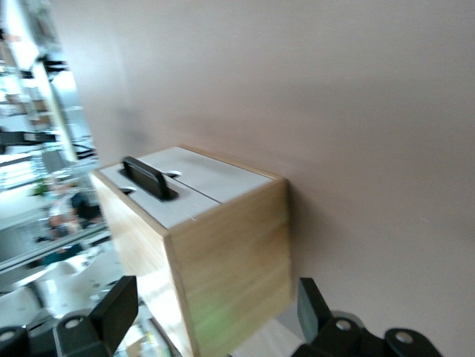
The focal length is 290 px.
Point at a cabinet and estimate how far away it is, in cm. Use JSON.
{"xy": [223, 253], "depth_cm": 38.8}
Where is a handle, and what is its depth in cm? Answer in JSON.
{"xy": [149, 177], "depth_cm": 42.2}
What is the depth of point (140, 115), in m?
0.800
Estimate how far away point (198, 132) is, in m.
0.588
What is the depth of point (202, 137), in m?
0.581
